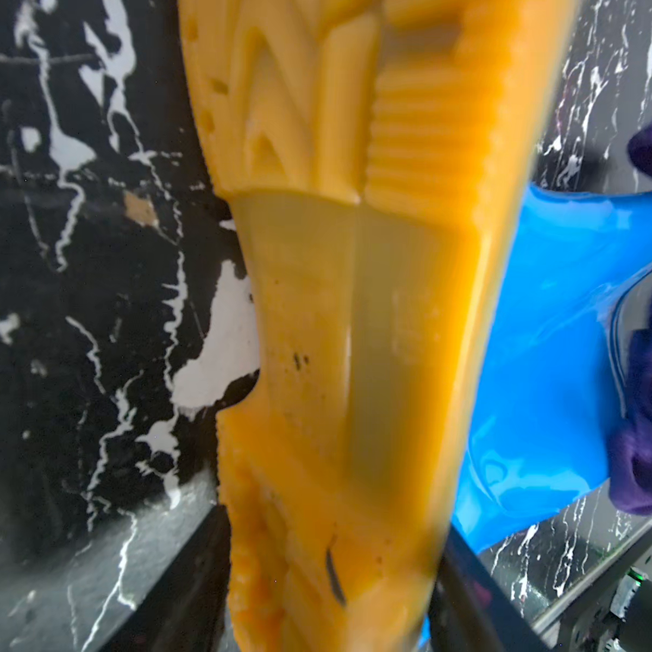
Poking the glossy blue rubber boot so it moves away from the image's vertical centre line: right or left side? -> Left
Should someone behind the camera, looking the same way, grab the glossy blue rubber boot with their right or left hand to avoid reaching across their body? -> Right
